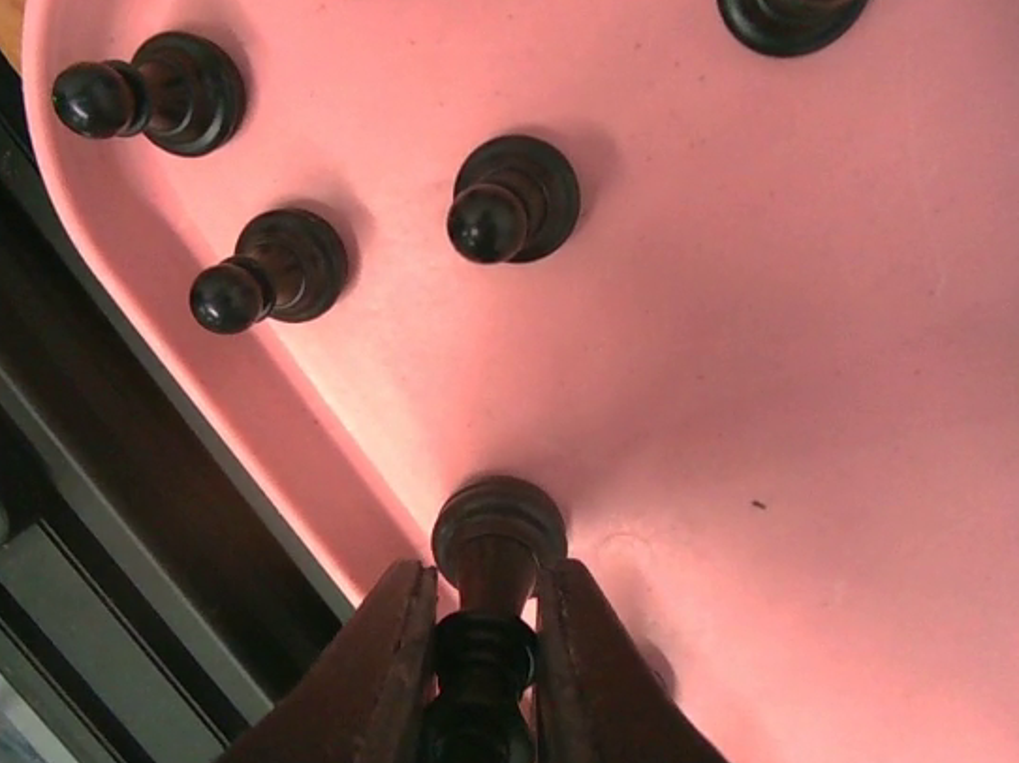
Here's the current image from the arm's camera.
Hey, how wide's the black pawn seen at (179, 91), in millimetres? ~22 millimetres
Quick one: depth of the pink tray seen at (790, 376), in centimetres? ~9.4 centimetres
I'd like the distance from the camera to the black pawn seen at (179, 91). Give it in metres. ~0.091 metres
